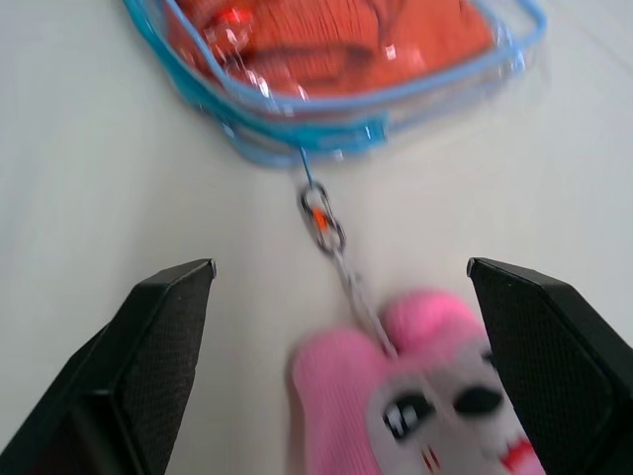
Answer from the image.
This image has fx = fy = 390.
Operator: How far away does pixel <37, 413> sit from the point where this was shot? Answer in a sentence.
Robot: The camera is 2.2 inches from pixel <37, 413>.
Operator: Relative to the camera, is pixel <367, 297> nearer than pixel <336, 455>?
Robot: No.
Operator: What distance separates pixel <250, 394> from the camera? Answer in a sentence.
Robot: I'd estimate 5.8 inches.
Operator: What distance separates pixel <547, 456> from the camera? Answer in a sentence.
Robot: I'd estimate 2.8 inches.
Operator: Find which of pixel <204, 319> and pixel <368, 195> lies farther from the camera. Answer in a sentence.
Robot: I think pixel <368, 195>.
Operator: what is distance between pixel <204, 319> and pixel <547, 456>
Tell me briefly.
Robot: Close to 3.0 inches.
Operator: Estimate the distance that separates pixel <250, 394> and pixel <336, 455>. Tell me briefly.
Robot: About 1.6 inches, straight-line.
